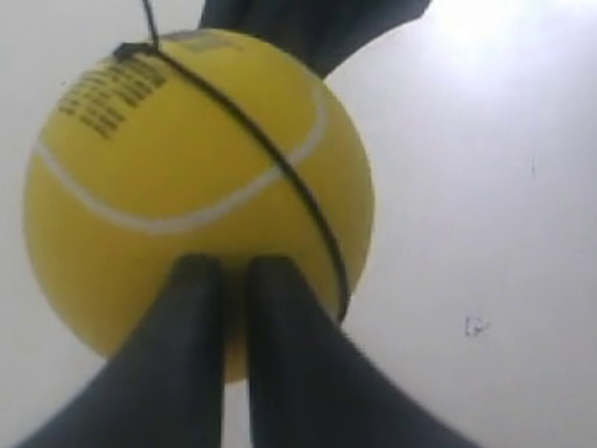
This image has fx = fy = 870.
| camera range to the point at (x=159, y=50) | 13.1 centimetres |
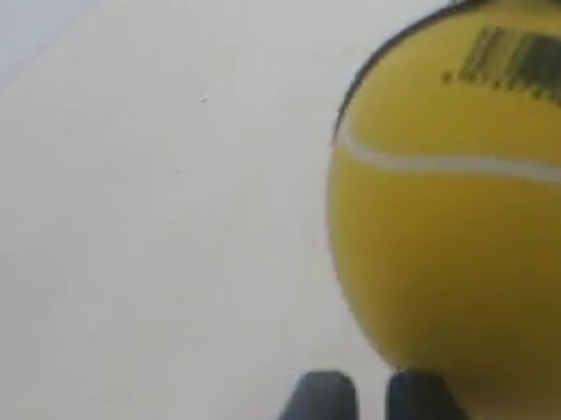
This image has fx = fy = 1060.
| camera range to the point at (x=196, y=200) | 57.3 centimetres |
